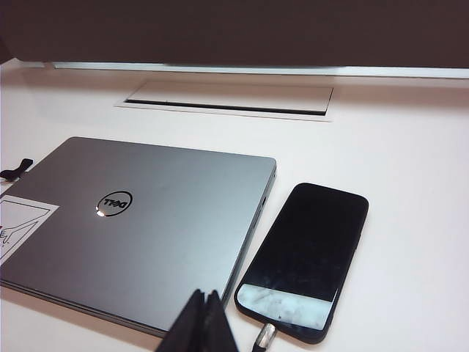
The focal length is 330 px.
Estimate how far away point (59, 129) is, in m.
0.58
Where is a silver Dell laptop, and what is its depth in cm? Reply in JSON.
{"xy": [152, 223], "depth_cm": 34.7}
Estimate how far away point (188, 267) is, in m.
0.30
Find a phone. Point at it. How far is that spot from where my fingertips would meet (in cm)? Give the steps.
Where the fingertips would meet: pixel (207, 304), depth ≈ 9.6 cm
Phone: pixel (289, 289), depth ≈ 28.2 cm
Forward = object depth − fingertip depth = 28.2 − 9.6 = 18.6 cm
Right of the fingertips ≈ 5.1 cm
Down from the fingertips ≈ 5.9 cm
Distance = √(forward² + right² + down²) = √(18.6² + 5.1² + 5.9²) = 20.2 cm
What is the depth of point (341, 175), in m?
0.40
